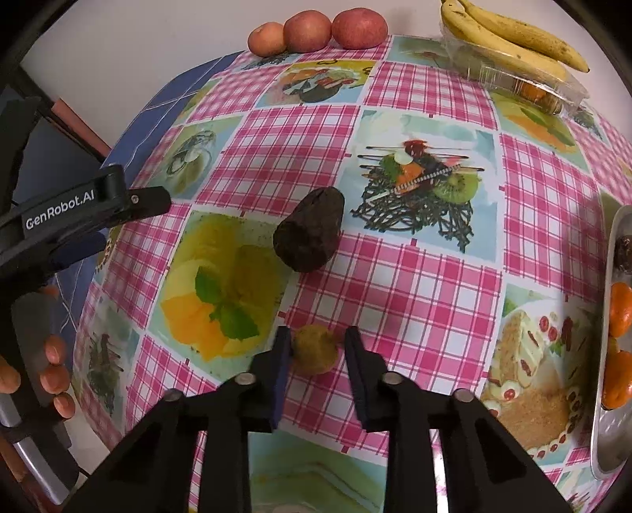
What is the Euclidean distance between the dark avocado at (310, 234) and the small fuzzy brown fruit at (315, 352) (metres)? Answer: Approx. 0.059m
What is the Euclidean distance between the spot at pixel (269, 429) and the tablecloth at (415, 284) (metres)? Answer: Approx. 0.108m
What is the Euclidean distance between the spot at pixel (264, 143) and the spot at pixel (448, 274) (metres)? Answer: Approx. 0.188m
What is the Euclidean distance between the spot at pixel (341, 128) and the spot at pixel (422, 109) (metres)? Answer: Approx. 0.076m
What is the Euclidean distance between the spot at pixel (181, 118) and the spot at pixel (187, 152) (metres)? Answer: Approx. 0.113m
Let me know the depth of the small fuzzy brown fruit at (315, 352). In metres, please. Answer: Approx. 0.114m
